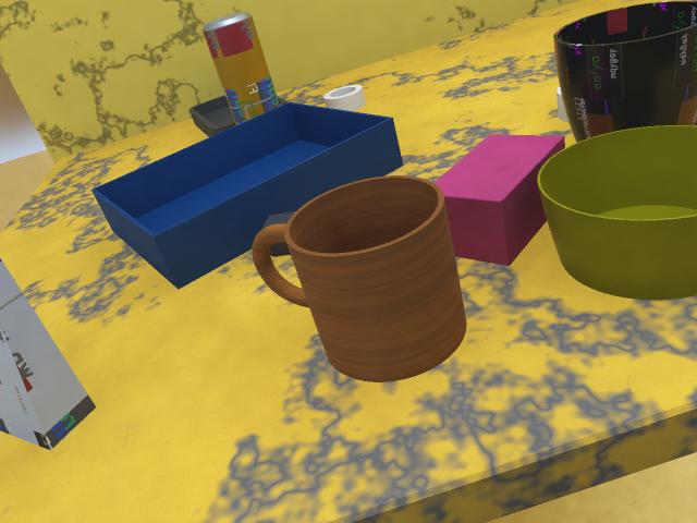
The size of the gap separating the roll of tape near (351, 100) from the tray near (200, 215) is 75 mm.
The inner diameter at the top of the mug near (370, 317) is 73 mm.
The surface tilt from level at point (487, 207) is 90°.
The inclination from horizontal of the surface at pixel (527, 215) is 90°.
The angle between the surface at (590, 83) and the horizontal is 86°.
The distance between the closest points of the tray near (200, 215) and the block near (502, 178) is 106 mm.
